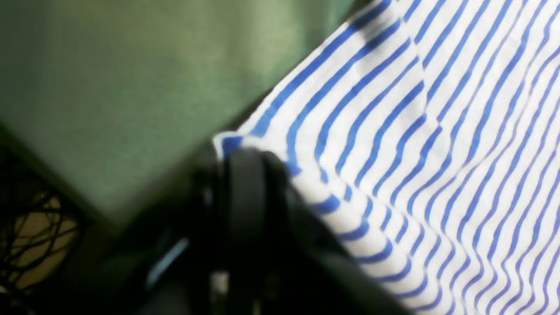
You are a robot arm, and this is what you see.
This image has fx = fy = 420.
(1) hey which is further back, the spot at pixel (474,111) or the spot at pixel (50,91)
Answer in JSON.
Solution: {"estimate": "spot at pixel (474,111)"}
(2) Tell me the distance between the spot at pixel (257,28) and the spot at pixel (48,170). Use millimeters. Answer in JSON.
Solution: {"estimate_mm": 151}
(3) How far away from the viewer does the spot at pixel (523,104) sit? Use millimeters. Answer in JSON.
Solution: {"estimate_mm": 394}
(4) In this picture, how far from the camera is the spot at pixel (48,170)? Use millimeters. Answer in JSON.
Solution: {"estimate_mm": 191}
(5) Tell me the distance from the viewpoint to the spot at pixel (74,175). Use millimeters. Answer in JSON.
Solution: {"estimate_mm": 195}
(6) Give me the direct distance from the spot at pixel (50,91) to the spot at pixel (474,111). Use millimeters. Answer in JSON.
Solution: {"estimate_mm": 311}
